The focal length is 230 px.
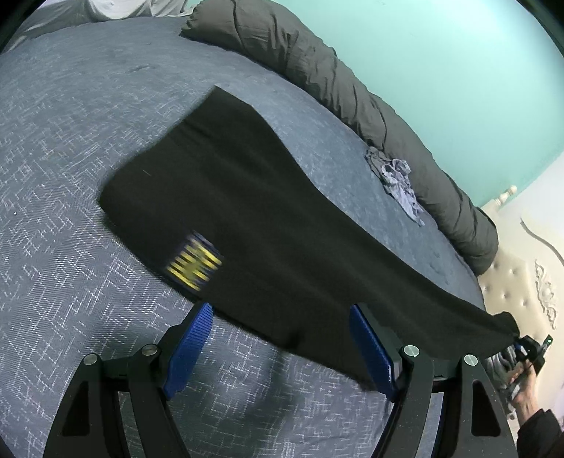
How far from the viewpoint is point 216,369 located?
0.135 m

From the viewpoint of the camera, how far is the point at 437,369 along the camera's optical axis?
0.060 meters

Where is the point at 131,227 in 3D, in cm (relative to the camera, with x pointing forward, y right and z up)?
(14.4, -11.1, 0.3)

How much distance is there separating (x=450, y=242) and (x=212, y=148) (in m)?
1.091

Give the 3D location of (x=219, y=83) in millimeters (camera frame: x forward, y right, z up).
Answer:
(375, -120, 289)

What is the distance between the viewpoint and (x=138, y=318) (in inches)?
4.70

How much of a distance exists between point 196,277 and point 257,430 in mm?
129

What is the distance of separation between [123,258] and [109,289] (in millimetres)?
24

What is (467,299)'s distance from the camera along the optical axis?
0.689m

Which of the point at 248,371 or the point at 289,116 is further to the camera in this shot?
the point at 289,116

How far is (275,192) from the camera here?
263 mm

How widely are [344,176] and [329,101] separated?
35.9 centimetres

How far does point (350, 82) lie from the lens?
0.650m

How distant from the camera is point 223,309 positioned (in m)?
0.161

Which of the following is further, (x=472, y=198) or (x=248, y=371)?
(x=472, y=198)

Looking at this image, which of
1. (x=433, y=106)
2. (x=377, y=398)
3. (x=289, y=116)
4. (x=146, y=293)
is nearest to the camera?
(x=146, y=293)

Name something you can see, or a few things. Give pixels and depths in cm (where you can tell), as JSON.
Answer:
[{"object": "black garment", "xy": [249, 226], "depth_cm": 21.5}, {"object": "bed", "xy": [58, 175]}]

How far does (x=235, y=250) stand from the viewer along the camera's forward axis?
0.630ft
